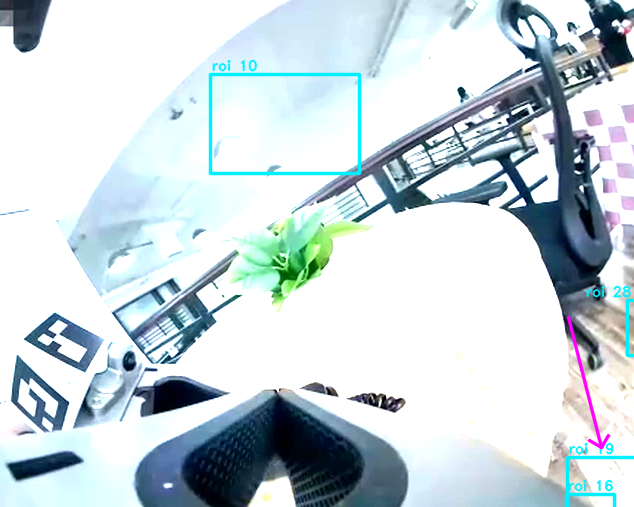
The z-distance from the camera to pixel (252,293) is 0.252 m.
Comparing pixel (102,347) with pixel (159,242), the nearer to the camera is pixel (102,347).
